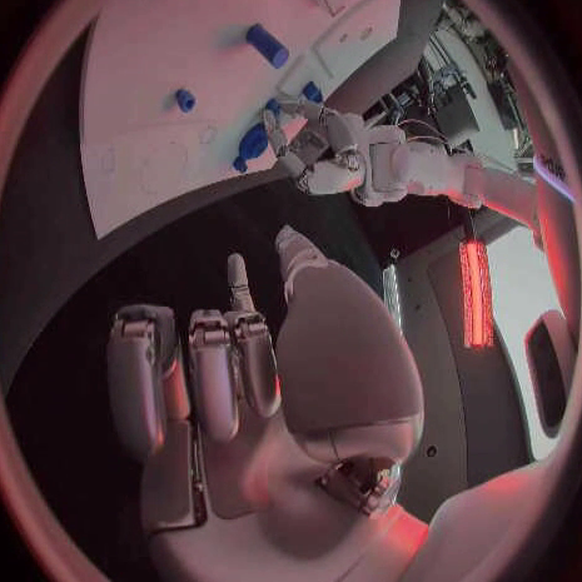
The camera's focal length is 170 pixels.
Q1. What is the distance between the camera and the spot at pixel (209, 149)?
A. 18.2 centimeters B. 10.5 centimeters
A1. A

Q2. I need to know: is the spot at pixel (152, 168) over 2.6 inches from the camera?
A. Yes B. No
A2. A

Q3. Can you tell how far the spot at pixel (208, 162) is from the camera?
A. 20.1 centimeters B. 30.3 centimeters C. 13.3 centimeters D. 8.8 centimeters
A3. A

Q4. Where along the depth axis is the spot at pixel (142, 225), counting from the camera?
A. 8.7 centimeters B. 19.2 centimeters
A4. B

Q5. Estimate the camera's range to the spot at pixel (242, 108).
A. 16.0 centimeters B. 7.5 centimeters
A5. A

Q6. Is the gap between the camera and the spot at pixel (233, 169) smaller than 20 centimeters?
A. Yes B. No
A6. B

